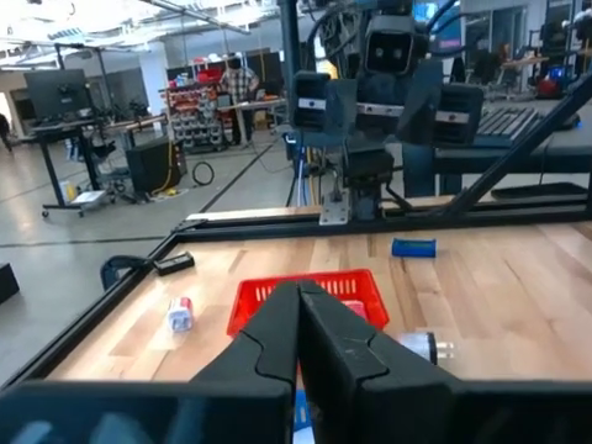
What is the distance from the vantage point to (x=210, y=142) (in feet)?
17.368

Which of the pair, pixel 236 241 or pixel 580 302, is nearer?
pixel 580 302

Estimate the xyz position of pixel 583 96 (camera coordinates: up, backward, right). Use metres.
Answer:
(0.181, -0.614, 0.415)

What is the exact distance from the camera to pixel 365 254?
0.632 m

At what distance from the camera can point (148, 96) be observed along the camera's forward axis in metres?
5.014

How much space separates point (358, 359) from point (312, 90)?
1.346 ft

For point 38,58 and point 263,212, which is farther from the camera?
point 38,58

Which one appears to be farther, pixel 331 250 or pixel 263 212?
pixel 263 212

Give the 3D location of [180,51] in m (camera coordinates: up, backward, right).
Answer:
(2.199, -5.028, -1.487)

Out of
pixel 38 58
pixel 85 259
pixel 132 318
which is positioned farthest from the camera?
pixel 38 58

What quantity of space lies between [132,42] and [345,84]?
5338mm

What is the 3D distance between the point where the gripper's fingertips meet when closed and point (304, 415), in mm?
222

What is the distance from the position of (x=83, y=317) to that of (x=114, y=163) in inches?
179.93

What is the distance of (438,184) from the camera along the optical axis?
101.2 cm

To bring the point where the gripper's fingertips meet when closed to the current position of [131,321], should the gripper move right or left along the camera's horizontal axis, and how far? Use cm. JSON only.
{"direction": "left", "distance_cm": 22.1}

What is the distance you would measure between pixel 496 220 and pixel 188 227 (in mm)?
554

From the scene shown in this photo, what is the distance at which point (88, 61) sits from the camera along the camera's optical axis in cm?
482.5

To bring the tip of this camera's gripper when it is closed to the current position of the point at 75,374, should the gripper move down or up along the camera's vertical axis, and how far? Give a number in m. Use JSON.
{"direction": "down", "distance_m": 0.150}

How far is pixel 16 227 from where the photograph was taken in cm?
375.4

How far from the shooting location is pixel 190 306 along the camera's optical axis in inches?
19.58

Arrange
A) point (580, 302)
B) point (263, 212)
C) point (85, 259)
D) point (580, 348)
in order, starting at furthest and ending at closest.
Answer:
point (85, 259), point (263, 212), point (580, 302), point (580, 348)

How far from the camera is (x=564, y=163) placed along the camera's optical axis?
2.838ft

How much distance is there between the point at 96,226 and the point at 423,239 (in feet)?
11.606

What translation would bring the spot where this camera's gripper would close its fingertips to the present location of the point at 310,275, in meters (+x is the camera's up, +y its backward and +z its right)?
(-0.044, -0.373, 0.016)

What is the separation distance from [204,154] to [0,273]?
3.267 m

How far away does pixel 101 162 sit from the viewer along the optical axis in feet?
15.241

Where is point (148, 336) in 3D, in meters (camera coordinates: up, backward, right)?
(-0.141, -0.479, -0.183)
